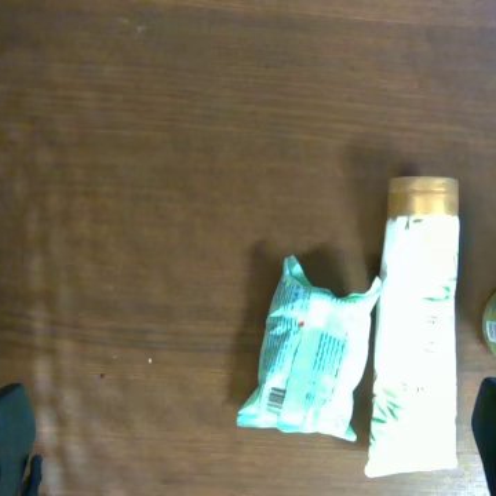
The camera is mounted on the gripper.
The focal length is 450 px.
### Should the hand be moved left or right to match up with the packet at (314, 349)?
I'm going with right.

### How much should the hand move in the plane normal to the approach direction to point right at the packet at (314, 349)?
Shift 41 mm right and 126 mm down.

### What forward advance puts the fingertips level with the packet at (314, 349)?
Close to 176 mm.

